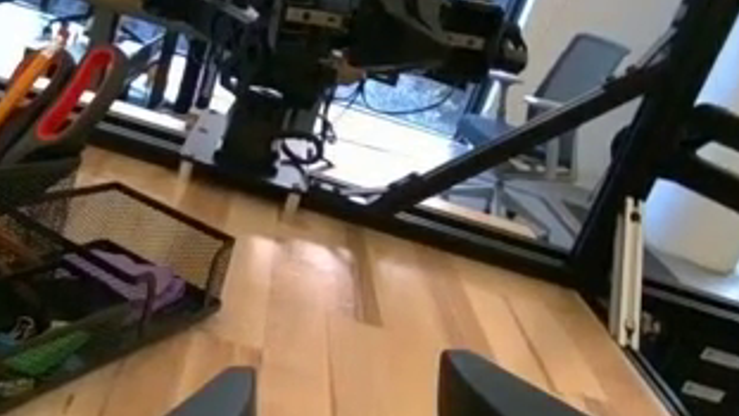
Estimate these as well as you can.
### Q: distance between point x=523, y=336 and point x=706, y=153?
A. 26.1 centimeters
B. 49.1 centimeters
B

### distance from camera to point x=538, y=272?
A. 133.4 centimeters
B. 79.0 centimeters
B

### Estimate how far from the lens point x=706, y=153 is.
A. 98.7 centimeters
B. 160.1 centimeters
A

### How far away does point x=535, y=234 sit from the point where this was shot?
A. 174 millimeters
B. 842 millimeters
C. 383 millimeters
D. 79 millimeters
B

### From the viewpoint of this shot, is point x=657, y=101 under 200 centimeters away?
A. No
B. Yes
B

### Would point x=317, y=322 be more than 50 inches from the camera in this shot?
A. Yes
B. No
B

